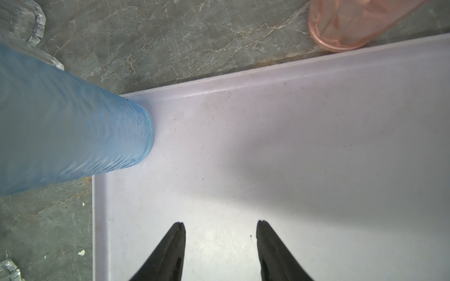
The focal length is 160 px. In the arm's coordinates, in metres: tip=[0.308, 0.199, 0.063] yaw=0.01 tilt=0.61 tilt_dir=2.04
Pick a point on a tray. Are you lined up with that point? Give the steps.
Tray: at (311, 145)
Spot straight below the gripper: (235, 202)
Gap right in the picture ~ 0.065 m
Gap up in the picture ~ 0.048 m
Picture right, in the arm's axes = (cos(yaw), sin(yaw)) = (cos(0.01), sin(0.01)) = (1.000, 0.010)
Picture up, in the arm's axes = (-sin(yaw), cos(yaw)) = (-0.010, 1.000)
Move = gap right * picture right + gap up * picture up = 0.065 * (1.000, 0.010) + 0.048 * (-0.010, 1.000) = (0.065, 0.049) m
New position = tip + move = (0.308, 0.199) + (0.065, 0.049) = (0.373, 0.248) m
Distance to move = sqrt(0.065**2 + 0.049**2) = 0.081 m
Lined up (within 0.02 m)? 0.081 >= 0.02, so no
